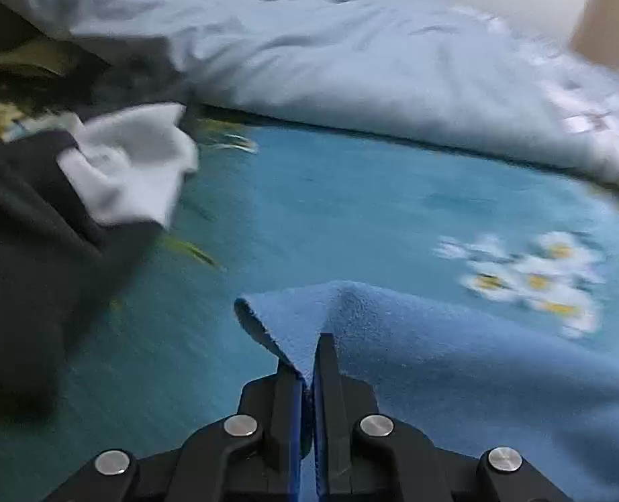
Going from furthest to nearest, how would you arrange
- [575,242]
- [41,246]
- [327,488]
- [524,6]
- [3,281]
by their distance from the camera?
1. [524,6]
2. [575,242]
3. [41,246]
4. [3,281]
5. [327,488]

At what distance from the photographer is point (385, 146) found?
463mm

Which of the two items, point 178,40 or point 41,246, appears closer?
point 41,246

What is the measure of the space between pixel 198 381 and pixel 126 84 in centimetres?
28.1

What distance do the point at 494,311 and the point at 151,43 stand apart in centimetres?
41.6

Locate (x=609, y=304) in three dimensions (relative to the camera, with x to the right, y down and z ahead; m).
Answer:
(0.335, 0.063, 0.370)

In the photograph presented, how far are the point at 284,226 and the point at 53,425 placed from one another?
23.5 centimetres

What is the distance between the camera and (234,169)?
38.0 cm

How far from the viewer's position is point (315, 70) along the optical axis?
0.44 meters

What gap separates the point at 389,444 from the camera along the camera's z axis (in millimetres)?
72

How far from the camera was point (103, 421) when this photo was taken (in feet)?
0.68

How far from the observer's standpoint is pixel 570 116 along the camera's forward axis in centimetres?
53.0

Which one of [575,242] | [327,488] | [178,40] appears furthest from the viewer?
[575,242]

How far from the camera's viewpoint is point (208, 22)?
39.4 cm

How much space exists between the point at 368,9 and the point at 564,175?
0.41 m

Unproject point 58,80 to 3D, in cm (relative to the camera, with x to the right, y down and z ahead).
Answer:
(-30.9, -20.8, 40.9)

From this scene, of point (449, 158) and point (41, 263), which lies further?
point (449, 158)

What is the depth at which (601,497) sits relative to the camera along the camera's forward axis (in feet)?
0.53

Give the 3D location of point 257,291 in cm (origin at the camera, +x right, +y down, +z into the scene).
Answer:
(-3.8, 3.0, 29.8)

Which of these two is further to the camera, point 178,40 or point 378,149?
point 378,149

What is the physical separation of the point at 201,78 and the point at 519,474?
42.7 centimetres

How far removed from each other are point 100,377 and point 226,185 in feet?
0.67

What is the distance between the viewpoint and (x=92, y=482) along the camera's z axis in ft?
0.19
